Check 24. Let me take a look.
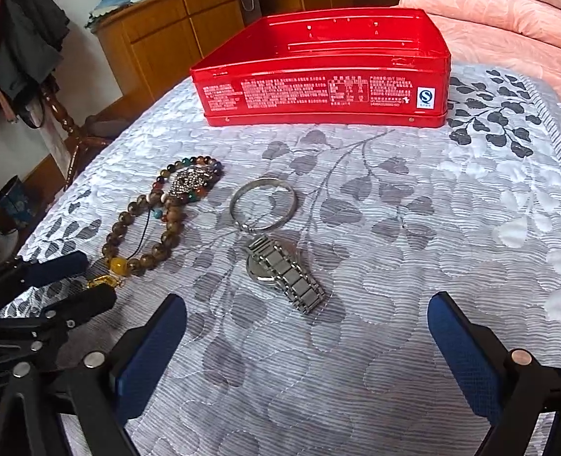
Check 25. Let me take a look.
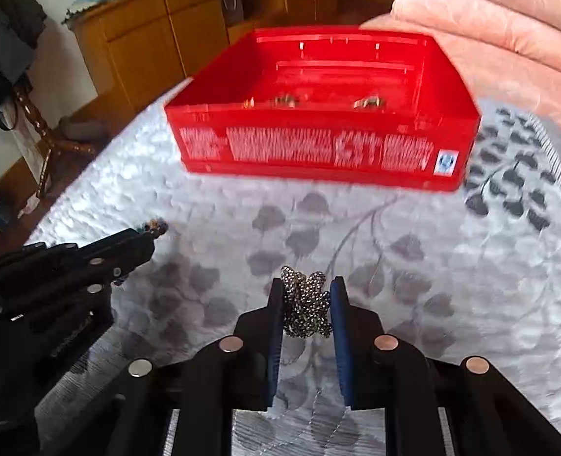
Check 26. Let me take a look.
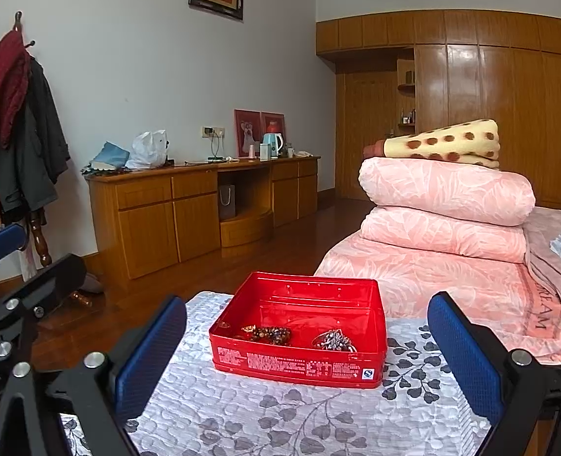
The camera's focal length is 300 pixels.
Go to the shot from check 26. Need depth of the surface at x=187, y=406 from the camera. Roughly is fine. Approx. 33 cm
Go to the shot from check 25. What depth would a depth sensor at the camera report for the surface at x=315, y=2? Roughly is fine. Approx. 199 cm
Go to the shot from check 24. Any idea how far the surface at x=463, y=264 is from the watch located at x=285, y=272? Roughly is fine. Approx. 10 cm
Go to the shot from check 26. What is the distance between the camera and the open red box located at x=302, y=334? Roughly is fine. Approx. 50 cm
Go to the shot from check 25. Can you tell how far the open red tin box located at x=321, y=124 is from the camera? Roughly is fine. Approx. 19 cm
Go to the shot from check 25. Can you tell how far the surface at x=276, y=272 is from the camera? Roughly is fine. Approx. 19 cm
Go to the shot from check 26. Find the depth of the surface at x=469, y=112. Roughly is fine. Approx. 261 cm
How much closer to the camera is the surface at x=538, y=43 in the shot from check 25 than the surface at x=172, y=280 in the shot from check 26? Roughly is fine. 126 cm
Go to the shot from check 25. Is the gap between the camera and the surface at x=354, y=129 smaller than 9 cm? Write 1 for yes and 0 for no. 0
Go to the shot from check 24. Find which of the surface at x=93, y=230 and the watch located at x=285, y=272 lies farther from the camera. The surface at x=93, y=230
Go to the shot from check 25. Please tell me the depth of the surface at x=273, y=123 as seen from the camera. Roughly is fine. Approx. 20 cm
